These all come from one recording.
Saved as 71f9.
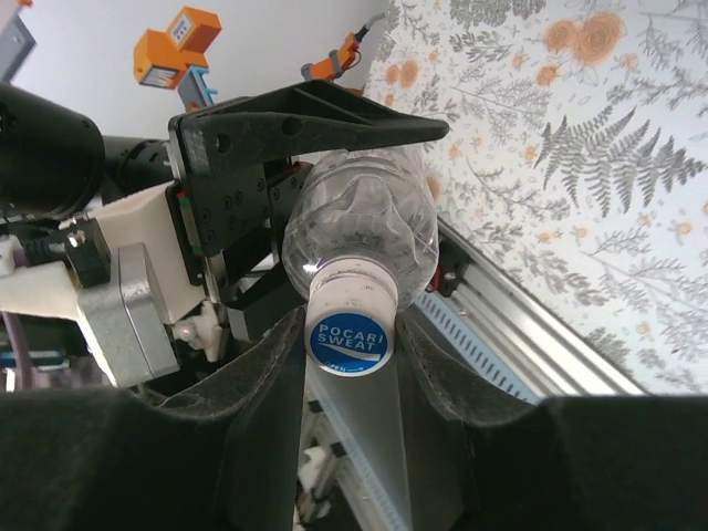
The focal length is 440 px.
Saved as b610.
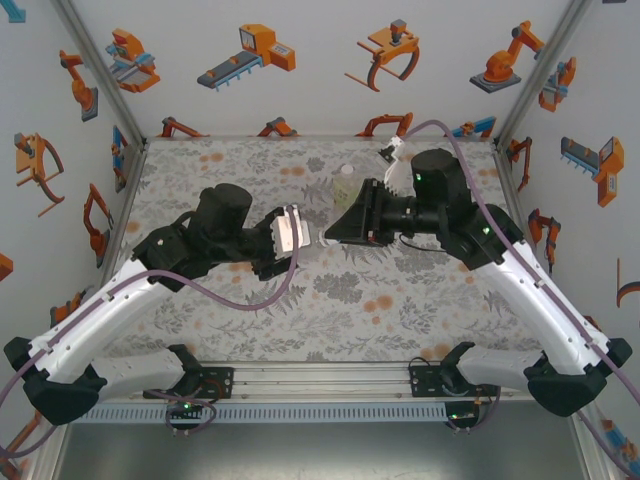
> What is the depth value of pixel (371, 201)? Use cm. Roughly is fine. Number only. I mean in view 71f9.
17
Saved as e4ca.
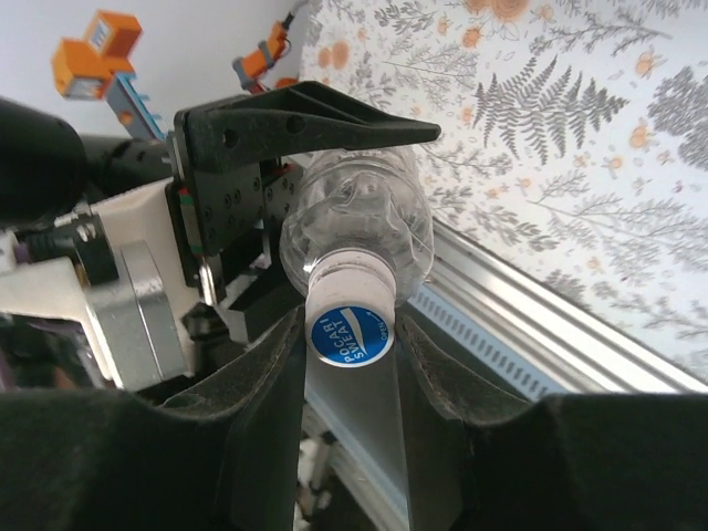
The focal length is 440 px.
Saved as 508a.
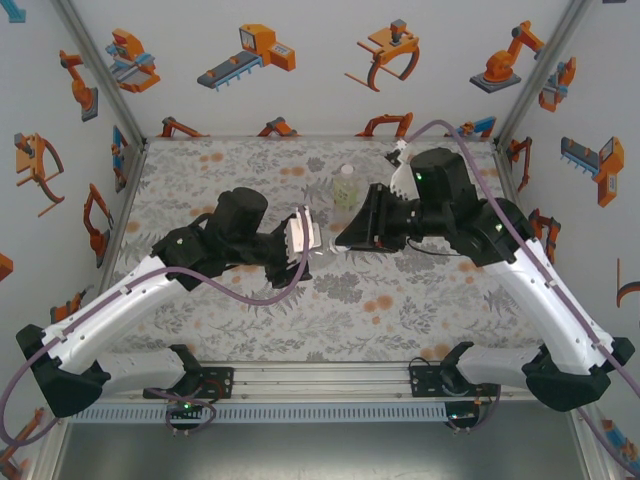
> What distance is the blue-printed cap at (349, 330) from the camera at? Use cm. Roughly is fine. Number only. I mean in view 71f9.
13
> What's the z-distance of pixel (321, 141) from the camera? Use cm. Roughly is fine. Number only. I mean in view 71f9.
19
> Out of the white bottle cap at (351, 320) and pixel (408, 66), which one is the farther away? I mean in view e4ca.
pixel (408, 66)
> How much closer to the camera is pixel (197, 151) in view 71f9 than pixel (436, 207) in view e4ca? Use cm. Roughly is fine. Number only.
40
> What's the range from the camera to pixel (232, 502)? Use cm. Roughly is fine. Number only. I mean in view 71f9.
7
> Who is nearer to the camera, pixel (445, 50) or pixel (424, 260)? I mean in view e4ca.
pixel (424, 260)
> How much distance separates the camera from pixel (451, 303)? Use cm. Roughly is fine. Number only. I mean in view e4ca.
57
